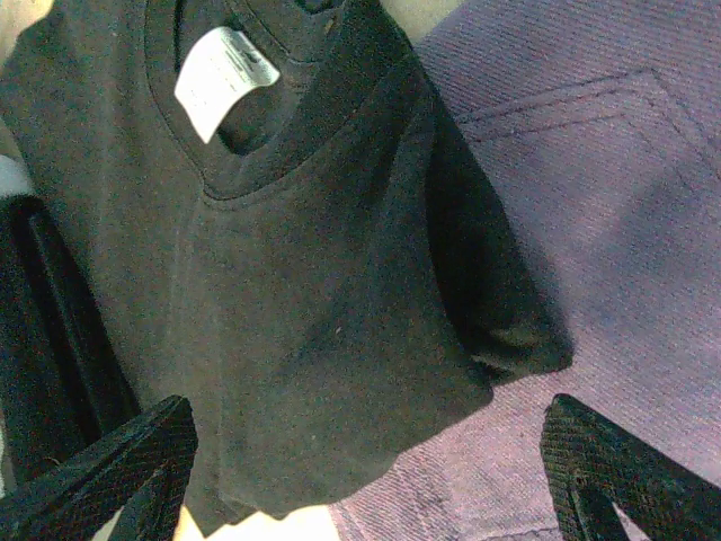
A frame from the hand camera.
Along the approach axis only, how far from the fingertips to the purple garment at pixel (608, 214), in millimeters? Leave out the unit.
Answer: 44
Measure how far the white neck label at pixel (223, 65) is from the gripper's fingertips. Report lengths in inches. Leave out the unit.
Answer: 6.1
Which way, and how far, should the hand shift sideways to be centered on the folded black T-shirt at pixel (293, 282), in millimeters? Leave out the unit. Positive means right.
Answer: -24
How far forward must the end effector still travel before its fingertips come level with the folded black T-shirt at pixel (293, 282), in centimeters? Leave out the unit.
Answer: 5.6
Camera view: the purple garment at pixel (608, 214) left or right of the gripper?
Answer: right
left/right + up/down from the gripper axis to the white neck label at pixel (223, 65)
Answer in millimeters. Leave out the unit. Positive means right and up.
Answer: -60, 63
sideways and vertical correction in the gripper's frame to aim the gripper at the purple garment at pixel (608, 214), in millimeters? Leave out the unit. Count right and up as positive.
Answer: 65, 31
